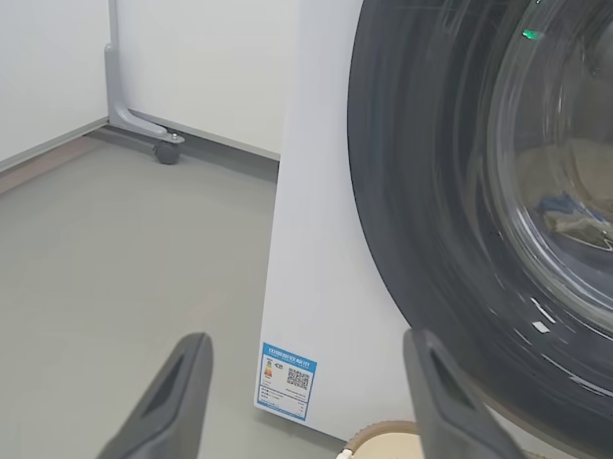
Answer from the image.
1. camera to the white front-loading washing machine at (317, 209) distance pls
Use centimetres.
I'd say 41.9 centimeters.
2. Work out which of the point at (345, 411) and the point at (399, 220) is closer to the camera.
The point at (399, 220), by the look of it.
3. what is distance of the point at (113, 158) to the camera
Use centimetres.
Close to 105.0 centimeters.
